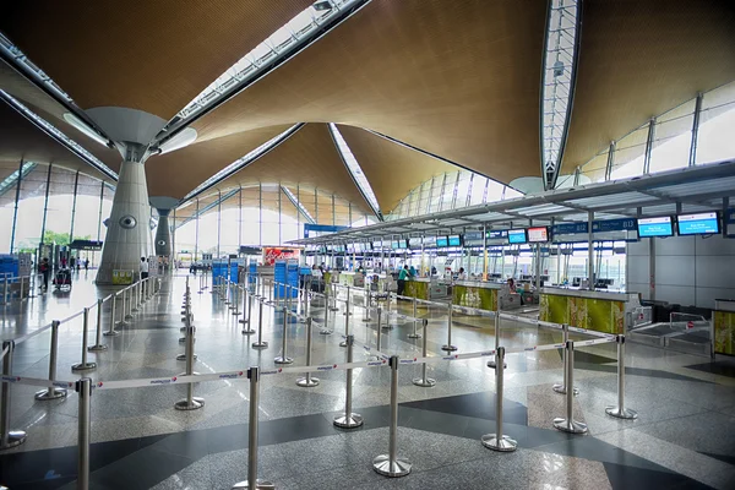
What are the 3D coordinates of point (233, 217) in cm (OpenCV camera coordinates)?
(-1609, -331, 5034)

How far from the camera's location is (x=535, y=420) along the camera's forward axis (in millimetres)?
4793

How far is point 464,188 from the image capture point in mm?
39688

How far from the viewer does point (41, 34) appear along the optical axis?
17.8 metres

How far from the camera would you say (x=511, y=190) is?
36094 mm

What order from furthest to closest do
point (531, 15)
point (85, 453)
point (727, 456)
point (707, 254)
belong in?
point (531, 15) → point (707, 254) → point (727, 456) → point (85, 453)

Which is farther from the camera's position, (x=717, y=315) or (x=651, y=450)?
(x=717, y=315)

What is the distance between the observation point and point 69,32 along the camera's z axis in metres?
17.5

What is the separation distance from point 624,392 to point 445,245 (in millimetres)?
18001

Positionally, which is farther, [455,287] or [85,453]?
[455,287]

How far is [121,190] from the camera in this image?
23.3m

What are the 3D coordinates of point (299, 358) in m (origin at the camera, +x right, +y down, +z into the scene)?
(-1.20, 2.01, 7.43)

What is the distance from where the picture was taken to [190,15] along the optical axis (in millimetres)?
16766

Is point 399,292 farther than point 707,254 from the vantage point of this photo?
Yes

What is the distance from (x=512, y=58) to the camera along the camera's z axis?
22156 mm

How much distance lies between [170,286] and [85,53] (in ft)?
41.9

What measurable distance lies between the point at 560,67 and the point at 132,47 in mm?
22016

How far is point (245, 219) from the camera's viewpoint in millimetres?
50625

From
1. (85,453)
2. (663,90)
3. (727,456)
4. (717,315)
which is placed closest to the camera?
(85,453)

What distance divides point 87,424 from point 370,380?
4.02 meters

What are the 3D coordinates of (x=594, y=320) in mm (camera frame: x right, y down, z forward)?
(6016, 1994, 11109)

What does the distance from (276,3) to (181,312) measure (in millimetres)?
12383

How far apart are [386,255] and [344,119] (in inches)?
860
